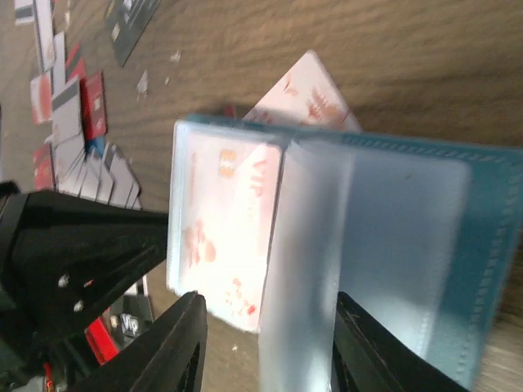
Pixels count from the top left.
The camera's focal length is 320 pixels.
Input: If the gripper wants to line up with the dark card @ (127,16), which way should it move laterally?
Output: left
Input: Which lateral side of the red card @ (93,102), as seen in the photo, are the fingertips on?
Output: right
